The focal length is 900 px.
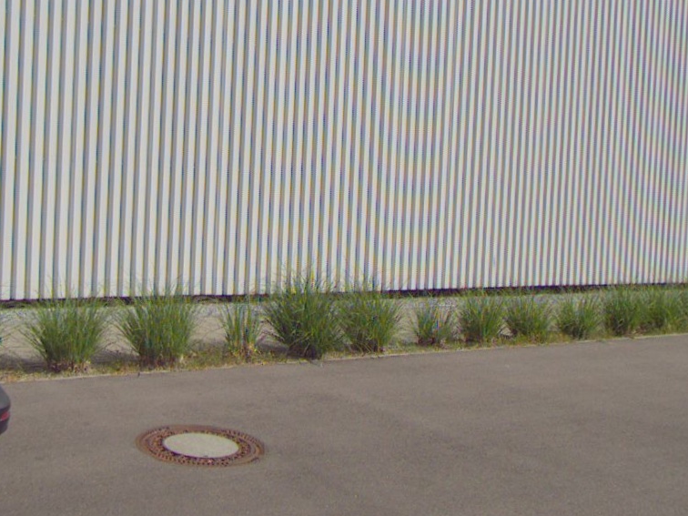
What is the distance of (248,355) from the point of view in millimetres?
7688

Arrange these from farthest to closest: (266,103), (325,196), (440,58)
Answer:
(440,58) > (325,196) > (266,103)

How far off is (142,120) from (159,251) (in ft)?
4.62

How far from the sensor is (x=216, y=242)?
1022 centimetres

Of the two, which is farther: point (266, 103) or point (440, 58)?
point (440, 58)

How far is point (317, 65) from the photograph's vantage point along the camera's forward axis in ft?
35.8

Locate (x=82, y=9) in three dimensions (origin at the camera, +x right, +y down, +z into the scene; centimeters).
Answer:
(-269, -247, 887)

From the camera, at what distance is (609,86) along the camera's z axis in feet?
47.4

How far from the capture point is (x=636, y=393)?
7635mm

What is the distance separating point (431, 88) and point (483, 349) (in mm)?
4462

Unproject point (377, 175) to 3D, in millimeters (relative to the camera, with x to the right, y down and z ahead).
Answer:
(388, -1018, 11673)

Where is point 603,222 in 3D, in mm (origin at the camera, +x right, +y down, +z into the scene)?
(3879, -541, 14662)

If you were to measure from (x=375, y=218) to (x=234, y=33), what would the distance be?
3.05m

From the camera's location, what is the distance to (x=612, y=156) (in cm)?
1467

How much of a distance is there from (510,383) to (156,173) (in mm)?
4385

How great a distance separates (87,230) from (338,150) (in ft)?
11.4

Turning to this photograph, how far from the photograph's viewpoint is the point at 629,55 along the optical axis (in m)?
14.7

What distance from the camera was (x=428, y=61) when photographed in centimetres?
1202

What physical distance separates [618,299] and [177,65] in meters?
5.55

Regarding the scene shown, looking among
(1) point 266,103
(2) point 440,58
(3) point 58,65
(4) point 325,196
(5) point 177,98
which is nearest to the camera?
(3) point 58,65

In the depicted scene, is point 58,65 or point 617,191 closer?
point 58,65

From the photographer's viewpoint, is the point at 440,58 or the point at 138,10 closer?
the point at 138,10

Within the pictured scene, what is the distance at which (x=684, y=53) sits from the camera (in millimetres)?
15647
